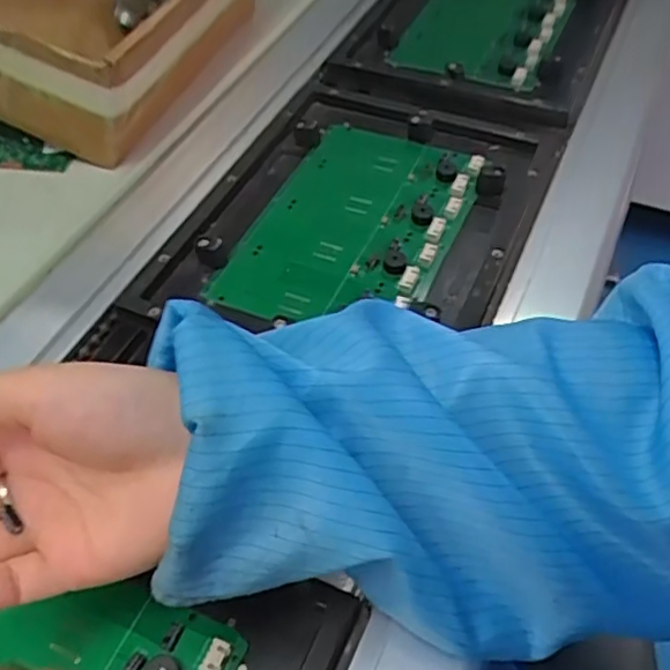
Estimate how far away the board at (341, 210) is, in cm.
45.2
